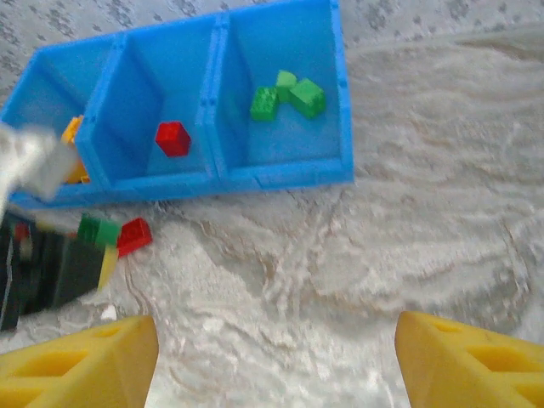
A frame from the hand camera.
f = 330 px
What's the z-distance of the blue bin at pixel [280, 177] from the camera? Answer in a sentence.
I'd say 14.8 inches.
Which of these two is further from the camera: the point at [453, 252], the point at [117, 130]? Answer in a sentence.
The point at [117, 130] sits farther back.
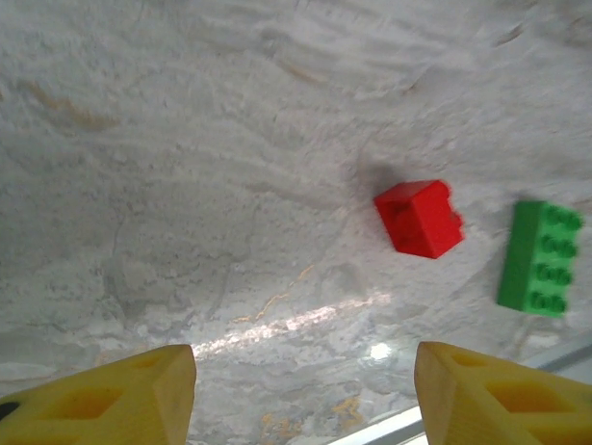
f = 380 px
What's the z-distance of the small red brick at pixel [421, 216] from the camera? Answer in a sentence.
I'd say 6.5 inches.
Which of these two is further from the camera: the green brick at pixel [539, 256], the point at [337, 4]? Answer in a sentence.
The green brick at pixel [539, 256] sits farther back.
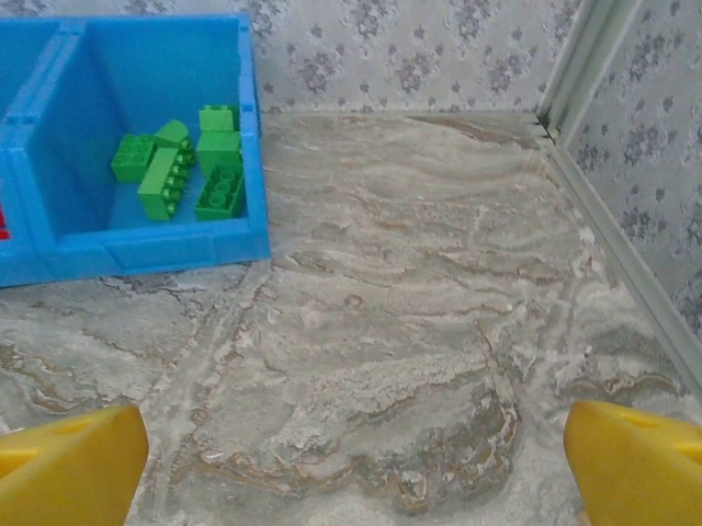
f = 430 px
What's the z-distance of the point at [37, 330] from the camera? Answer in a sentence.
I'd say 12.0 inches.
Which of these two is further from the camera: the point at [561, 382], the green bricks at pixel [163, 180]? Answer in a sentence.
The green bricks at pixel [163, 180] sits farther back.
